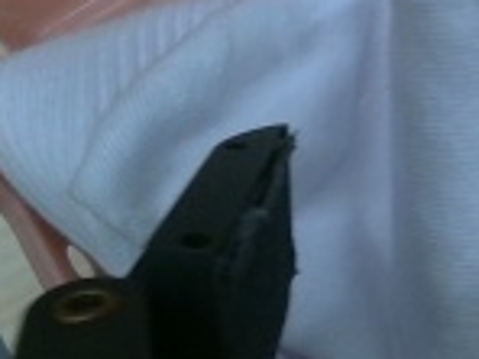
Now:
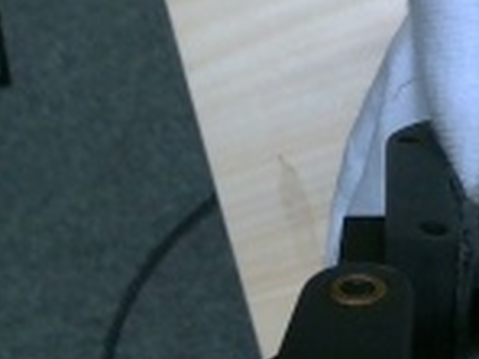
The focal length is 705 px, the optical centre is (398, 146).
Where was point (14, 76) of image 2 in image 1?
out of view
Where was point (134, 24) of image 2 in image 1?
out of view
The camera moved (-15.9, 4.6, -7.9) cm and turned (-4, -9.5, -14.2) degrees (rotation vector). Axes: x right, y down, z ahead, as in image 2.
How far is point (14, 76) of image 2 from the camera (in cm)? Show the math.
In image 1: out of view, so can't triangulate
Depth by eye ≈ 101.7 cm
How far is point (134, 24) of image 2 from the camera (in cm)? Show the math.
In image 1: out of view, so can't triangulate
Depth by eye ≈ 99.7 cm
